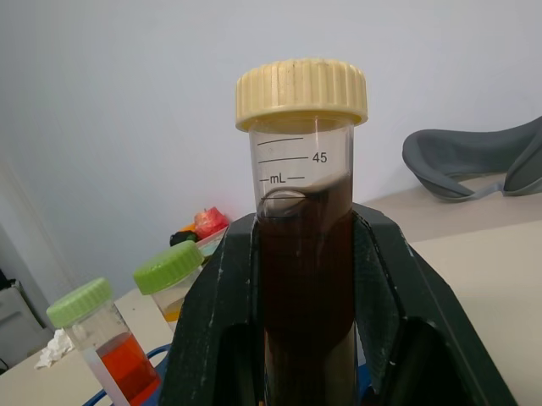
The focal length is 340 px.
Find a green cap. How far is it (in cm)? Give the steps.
Location: (175, 262)
Edge pixels: (138, 287), (197, 249)
Size in pixels = √((197 - 138)² + (287 - 249)²) = 70 px
Real size ≈ 3.2 cm
Distance from the camera = focal length · real size / size in pixels = 340 · 3.2 / 70 = 15.5 cm
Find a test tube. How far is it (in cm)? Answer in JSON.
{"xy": [301, 106], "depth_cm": 7.0}
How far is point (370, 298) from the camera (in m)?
0.070
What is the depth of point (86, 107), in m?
0.869
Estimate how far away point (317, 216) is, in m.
0.075
